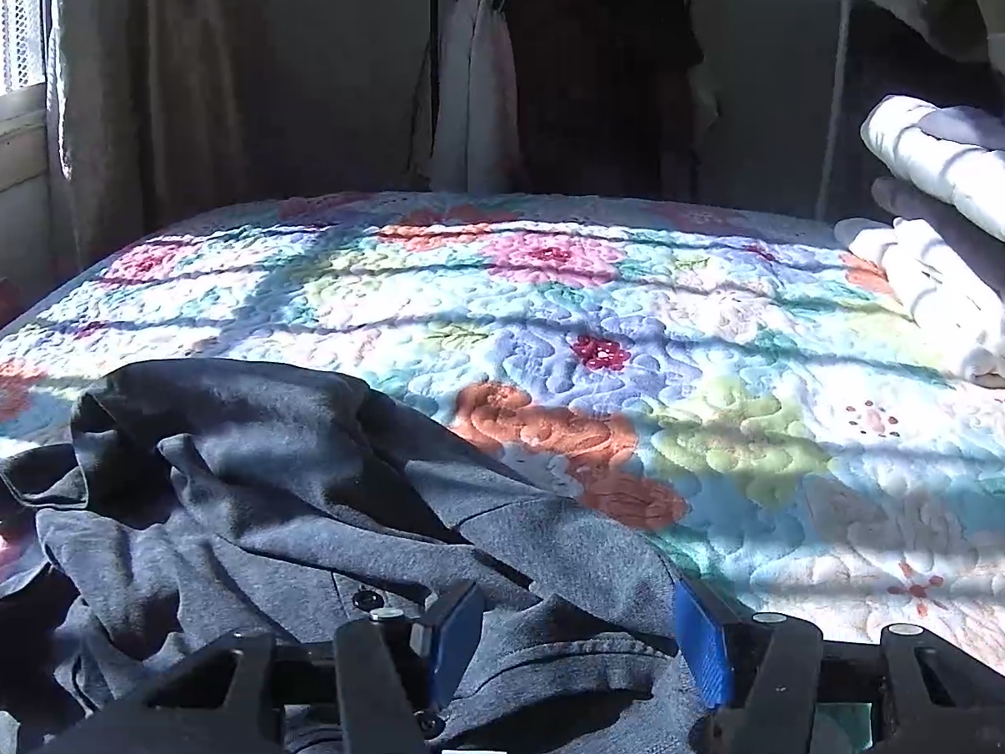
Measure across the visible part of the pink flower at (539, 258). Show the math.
True size ≈ 13.3 cm
Opposite edges: (487, 254), (614, 264)
Size in pixels = √((614 − 487)² + (264 − 254)²) = 127 px
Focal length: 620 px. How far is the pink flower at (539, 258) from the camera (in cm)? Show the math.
Depth = focal length × true size ÷ size in pixels = 620 × 13.3 ÷ 127 = 64.9 cm
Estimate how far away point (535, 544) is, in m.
0.232
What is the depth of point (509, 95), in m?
0.976
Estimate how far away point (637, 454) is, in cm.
37.5
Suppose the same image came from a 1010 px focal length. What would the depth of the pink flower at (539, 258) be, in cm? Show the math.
Depth = focal length × true size ÷ size in pixels = 1010 × 13.3 ÷ 127 = 105.8 cm
